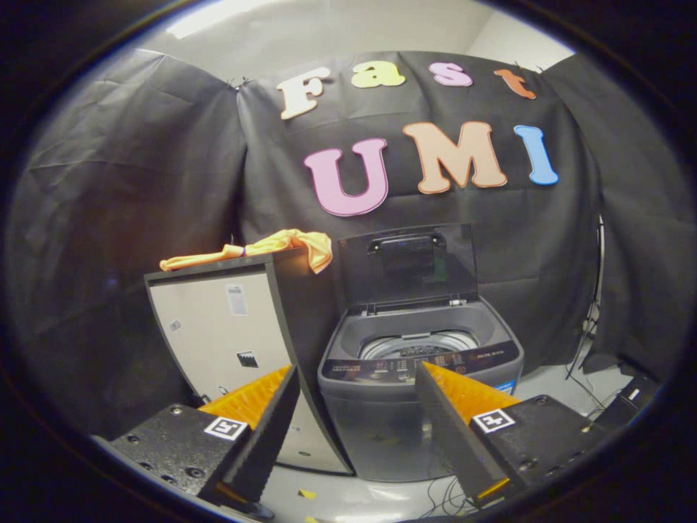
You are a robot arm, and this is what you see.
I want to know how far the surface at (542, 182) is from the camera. 62.4 centimetres
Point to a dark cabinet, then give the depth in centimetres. (229, 327), 38.6 centimetres
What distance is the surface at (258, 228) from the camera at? 87.0 centimetres
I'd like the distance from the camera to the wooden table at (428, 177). This photo doesn't show any wooden table.
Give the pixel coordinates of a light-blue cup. I don't see any light-blue cup in this image.
